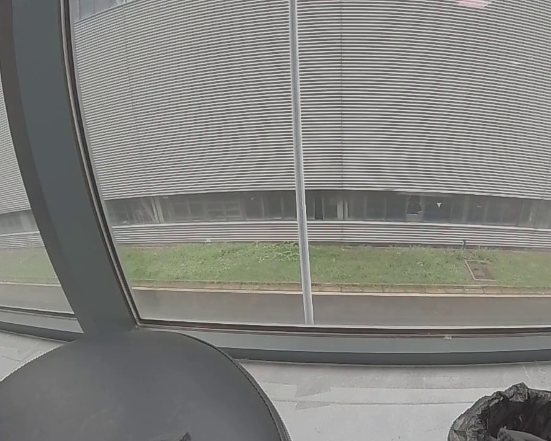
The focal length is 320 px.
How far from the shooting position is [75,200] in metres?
0.77

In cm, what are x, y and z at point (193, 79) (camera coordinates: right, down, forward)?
(-18.5, -31.0, 70.4)

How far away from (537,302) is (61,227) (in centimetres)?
125.5

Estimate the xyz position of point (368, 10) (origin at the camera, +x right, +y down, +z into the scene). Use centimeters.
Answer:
(16.4, -42.7, 58.1)

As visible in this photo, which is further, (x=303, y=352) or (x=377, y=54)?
(x=303, y=352)

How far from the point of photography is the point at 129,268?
92.5 cm

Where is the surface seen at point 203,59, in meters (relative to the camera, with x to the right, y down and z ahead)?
(-0.163, -0.348, 0.686)

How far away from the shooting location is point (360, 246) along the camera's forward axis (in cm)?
75.6

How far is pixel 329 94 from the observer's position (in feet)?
2.15

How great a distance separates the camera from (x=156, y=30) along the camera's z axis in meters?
0.68

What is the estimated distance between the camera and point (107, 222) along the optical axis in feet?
2.85

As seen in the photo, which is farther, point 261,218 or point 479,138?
point 261,218

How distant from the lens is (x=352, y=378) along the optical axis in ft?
2.38

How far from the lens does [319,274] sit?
806 mm

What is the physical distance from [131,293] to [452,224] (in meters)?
0.92

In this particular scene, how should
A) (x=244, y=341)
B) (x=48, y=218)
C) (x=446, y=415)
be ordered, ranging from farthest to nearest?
(x=244, y=341), (x=48, y=218), (x=446, y=415)

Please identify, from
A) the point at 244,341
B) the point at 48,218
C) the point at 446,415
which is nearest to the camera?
the point at 446,415

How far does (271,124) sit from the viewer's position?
27.76 inches

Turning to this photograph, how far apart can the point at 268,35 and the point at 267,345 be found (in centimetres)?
73.5

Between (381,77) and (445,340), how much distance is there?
667mm

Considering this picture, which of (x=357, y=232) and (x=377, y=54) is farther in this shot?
(x=357, y=232)

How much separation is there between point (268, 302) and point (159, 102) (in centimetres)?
57.1

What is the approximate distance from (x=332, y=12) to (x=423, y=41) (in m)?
0.19
